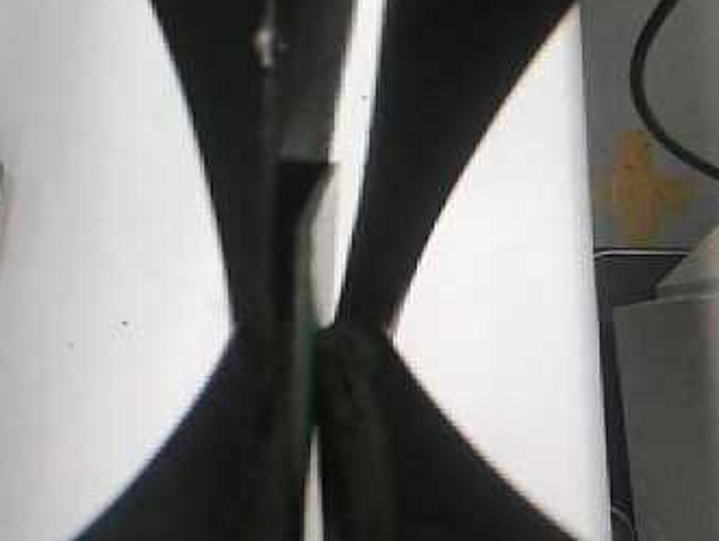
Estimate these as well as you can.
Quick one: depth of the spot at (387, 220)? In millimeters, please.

132 mm or so.

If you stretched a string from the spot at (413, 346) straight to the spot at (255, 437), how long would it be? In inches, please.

Somewhere around 11.1 in.

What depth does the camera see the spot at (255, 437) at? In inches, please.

3.7 in, roughly.

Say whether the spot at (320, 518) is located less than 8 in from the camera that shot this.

yes

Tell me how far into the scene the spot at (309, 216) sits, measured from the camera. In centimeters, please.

That's 13.4 cm.

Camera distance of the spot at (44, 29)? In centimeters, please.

I'd estimate 39.4 cm.

